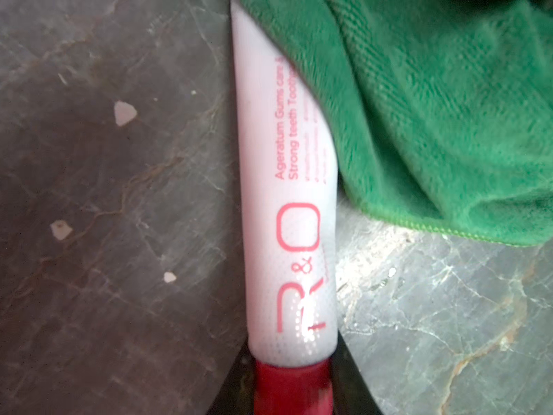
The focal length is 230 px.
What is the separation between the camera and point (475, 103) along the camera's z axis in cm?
7.4

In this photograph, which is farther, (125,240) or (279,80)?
(125,240)

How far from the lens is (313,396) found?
2.57 inches

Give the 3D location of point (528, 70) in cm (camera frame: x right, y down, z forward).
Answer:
(8.3, -4.3, 7.0)

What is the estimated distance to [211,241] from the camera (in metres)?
0.099

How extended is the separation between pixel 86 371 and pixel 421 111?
15.6 cm

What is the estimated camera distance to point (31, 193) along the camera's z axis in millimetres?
95

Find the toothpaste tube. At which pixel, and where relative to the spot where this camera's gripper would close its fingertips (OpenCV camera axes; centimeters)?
(287, 201), offset (-0.4, -5.2, -2.2)

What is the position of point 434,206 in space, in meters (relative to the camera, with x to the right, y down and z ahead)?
(0.059, 0.000, 0.082)

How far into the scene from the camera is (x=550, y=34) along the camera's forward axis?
0.072 meters

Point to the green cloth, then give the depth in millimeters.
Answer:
(466, 107), 75 millimeters

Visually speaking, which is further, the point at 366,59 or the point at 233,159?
the point at 233,159

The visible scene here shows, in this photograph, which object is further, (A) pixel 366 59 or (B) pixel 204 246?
(B) pixel 204 246

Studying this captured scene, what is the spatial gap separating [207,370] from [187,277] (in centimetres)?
3.7

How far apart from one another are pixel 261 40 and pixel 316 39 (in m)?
0.018

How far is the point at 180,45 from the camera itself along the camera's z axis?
3.79 inches

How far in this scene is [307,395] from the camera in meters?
0.066

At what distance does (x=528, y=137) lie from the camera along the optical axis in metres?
0.071

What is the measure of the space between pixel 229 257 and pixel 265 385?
0.046 metres
